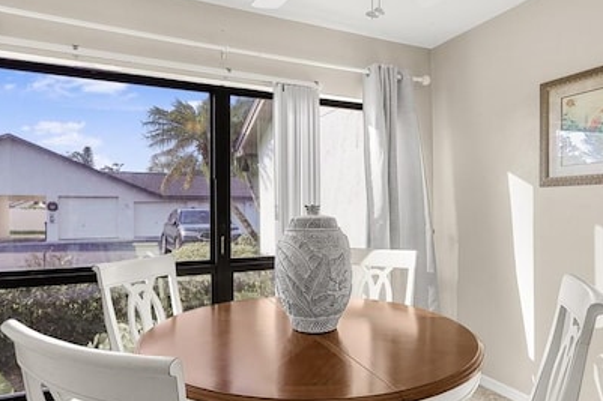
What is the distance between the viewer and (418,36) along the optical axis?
3277mm

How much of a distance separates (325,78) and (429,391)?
2424 mm

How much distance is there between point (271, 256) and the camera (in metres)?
2.94

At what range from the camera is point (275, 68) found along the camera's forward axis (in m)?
2.94

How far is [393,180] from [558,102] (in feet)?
3.43

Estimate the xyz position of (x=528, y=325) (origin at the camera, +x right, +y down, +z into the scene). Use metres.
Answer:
(1.38, 0.76, 2.75)

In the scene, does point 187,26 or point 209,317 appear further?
point 187,26

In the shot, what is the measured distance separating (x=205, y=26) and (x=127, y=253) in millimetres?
1398

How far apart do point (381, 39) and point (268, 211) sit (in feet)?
4.85

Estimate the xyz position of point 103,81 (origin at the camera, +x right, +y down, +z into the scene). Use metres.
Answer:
(-1.11, -0.66, 2.59)

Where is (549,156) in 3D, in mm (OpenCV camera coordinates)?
(1414, -244, 2616)

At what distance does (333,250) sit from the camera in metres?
1.40

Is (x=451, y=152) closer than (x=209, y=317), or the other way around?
(x=209, y=317)

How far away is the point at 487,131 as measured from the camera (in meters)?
3.02

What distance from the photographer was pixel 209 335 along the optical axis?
145cm

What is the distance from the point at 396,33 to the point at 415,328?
233cm

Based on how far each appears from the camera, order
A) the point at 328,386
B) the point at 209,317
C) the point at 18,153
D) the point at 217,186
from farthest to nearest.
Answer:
the point at 217,186, the point at 18,153, the point at 209,317, the point at 328,386

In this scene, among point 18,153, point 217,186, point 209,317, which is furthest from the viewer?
point 217,186

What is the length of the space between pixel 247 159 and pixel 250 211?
1.08 ft

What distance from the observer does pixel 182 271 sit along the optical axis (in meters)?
2.69

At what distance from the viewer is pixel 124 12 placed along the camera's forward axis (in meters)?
2.53

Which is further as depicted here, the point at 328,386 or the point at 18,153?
the point at 18,153

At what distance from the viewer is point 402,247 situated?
122 inches
